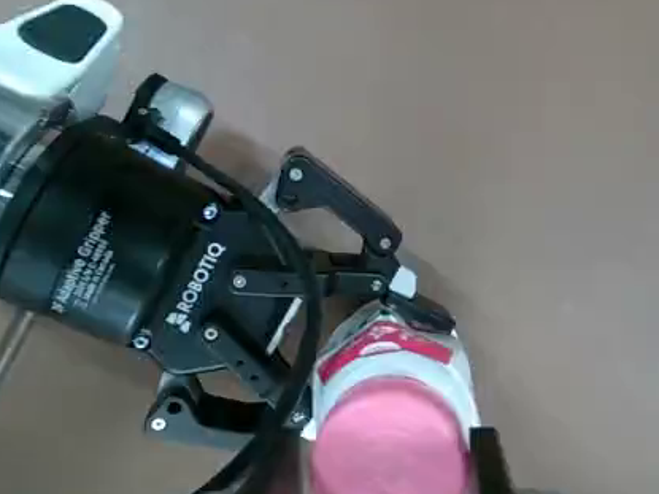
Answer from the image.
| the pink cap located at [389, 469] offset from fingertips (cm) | right 0.1; down 0.2; back 0.4 |
